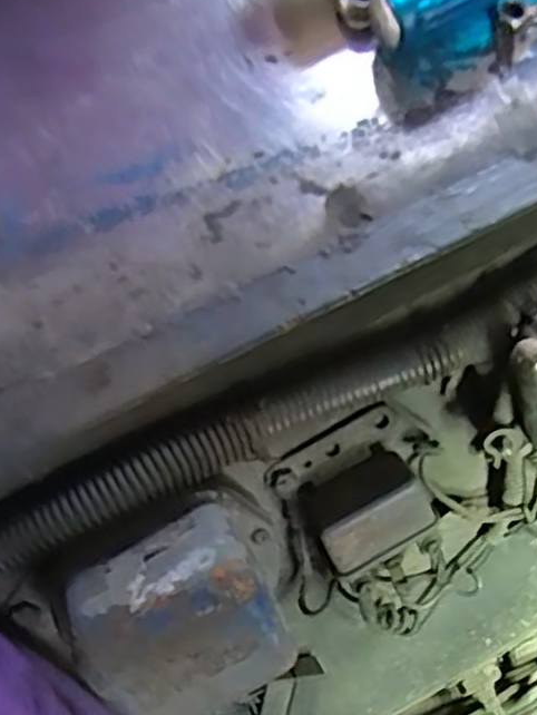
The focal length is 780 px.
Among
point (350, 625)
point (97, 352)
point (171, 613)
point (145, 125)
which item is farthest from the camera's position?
point (350, 625)

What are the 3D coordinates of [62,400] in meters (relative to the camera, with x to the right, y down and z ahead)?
(-0.070, 0.016, 0.284)

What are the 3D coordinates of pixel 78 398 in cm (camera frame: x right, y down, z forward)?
(-6.4, 1.5, 28.2)

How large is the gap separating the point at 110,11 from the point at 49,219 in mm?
100

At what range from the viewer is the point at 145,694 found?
0.248 m

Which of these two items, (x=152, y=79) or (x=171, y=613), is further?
(x=152, y=79)

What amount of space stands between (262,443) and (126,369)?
0.054 meters

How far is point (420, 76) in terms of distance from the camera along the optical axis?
12.99 inches

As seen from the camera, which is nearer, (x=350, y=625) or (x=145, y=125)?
(x=145, y=125)

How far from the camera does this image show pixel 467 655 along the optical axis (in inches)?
15.67

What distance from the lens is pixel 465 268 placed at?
312 millimetres

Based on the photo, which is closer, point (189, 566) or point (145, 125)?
point (189, 566)

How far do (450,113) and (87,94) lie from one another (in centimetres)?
14.3

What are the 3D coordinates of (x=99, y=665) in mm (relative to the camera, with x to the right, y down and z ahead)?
(-52, 96, 240)

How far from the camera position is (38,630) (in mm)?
311

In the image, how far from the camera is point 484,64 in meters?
0.329

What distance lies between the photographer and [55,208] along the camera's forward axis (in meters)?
0.317

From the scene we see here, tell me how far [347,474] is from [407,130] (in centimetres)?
14.2

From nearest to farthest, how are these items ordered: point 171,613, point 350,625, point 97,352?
1. point 171,613
2. point 97,352
3. point 350,625

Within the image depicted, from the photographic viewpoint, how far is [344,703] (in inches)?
15.01

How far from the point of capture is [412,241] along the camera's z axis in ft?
0.966
